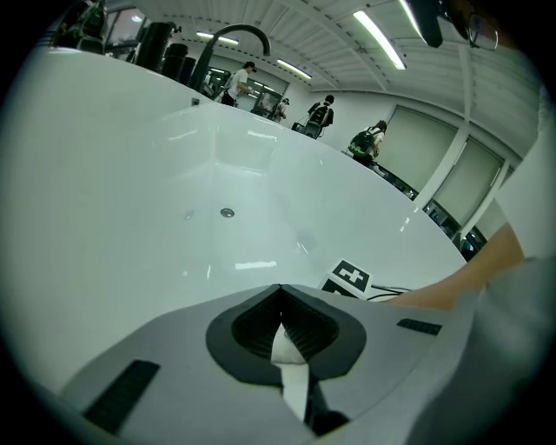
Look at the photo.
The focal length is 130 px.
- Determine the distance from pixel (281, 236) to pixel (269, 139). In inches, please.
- approximately 33.1 inches
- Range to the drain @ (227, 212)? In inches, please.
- approximately 23.5 inches
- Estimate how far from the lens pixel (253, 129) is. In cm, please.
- approximately 90.0 centimetres
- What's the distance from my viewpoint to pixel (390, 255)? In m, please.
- approximately 0.350 metres
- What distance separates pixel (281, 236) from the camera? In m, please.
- approximately 0.632 metres
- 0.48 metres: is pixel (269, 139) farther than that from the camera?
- yes
